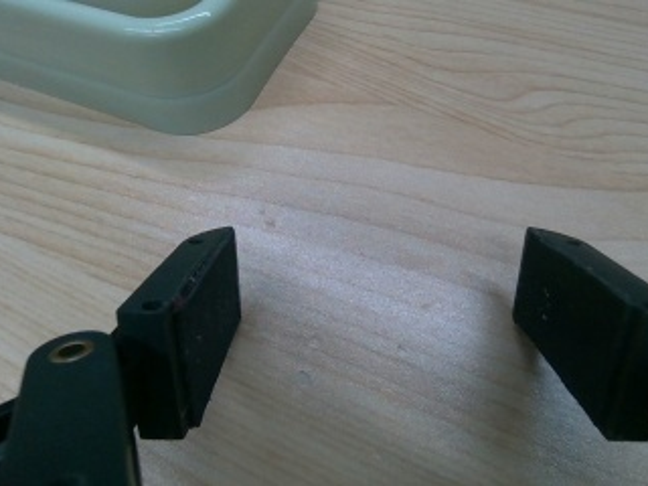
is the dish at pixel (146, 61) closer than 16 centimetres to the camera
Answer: Yes.
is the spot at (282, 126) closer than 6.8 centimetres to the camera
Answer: No.
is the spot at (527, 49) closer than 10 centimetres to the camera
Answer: No.
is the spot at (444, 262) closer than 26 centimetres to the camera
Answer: Yes.
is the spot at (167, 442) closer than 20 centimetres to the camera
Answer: Yes.
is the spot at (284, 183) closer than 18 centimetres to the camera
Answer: Yes.
